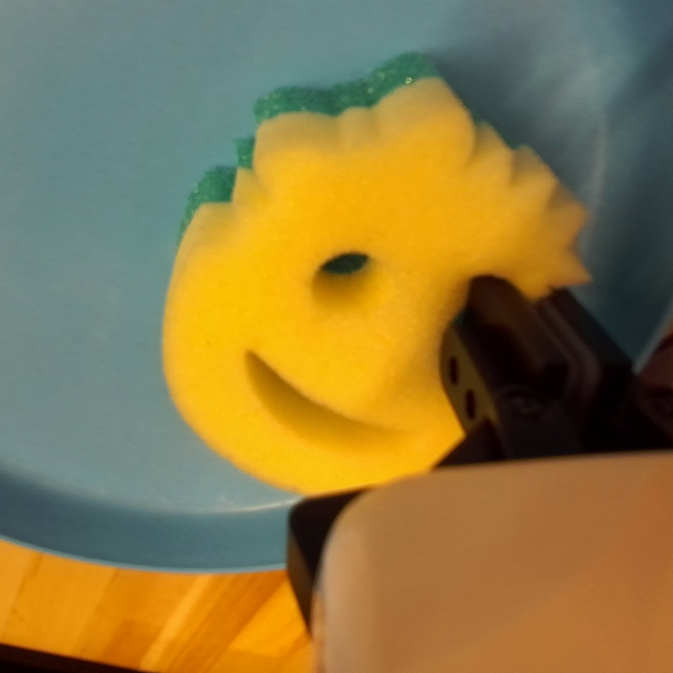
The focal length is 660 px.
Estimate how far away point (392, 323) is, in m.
0.151
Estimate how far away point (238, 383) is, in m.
0.159
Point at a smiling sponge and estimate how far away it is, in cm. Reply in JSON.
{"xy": [377, 202], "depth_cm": 13.7}
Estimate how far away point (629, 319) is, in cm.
17.7
